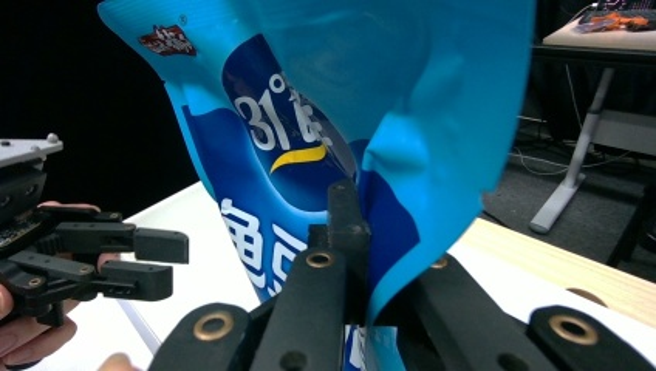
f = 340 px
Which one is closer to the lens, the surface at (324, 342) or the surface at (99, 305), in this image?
surface at (324, 342)
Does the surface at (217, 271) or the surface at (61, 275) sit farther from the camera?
surface at (217, 271)
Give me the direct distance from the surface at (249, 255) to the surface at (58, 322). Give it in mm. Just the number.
149
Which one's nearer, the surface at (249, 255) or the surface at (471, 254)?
surface at (249, 255)
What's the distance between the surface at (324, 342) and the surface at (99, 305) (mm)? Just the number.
502
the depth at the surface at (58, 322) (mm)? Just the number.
217
